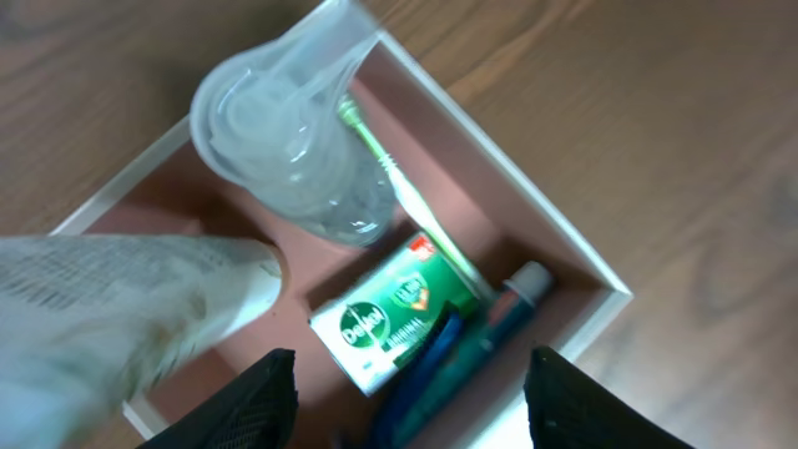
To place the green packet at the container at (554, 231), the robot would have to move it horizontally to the right in the image.
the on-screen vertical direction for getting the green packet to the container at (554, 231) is up
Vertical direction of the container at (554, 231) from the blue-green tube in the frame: up
